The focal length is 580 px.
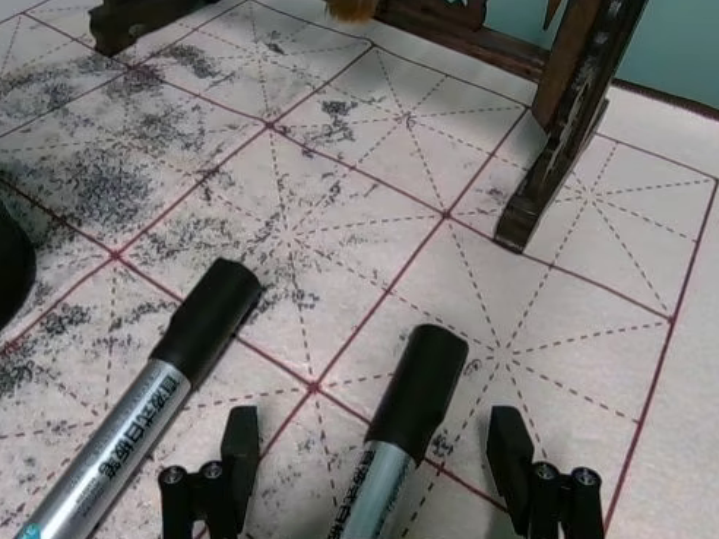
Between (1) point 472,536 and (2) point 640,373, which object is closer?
(1) point 472,536

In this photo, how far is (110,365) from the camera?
0.206 metres

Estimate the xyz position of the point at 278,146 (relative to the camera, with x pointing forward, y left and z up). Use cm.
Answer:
(28.3, 4.0, 6.1)

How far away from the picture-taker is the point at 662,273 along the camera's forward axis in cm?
24.5

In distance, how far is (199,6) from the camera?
0.364 meters

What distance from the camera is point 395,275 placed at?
238 millimetres

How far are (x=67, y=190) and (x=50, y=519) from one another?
0.497 feet

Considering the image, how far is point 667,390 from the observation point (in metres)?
0.211

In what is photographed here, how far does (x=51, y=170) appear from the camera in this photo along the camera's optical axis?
0.265 metres

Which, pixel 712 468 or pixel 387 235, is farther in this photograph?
pixel 387 235

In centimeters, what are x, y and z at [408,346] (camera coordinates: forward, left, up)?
(20.1, -1.7, -2.7)

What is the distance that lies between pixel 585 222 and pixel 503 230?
0.044m

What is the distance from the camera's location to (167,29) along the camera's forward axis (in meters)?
0.348

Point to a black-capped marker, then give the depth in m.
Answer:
(395, 422), 0.182 m

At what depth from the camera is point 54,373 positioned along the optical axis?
0.203 meters

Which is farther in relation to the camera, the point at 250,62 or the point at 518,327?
the point at 250,62

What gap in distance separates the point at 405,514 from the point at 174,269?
0.129 metres

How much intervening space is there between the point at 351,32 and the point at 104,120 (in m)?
0.160
